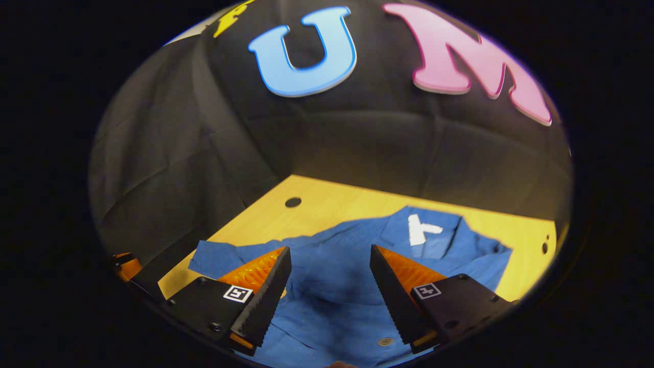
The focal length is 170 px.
How far do you reckon the spot at pixel (397, 96) is from the blue garment seen at (357, 266)?
14.9 in
How far is the blue garment seen at (357, 266) from me, looking through this camera?
10.6 in
If I'm looking through this camera, how far away is the spot at pixel (229, 262)?
12.5 in
Tell me how far into the scene the yellow table seen at (332, 202) sits, measured from the camera.
18.6 in
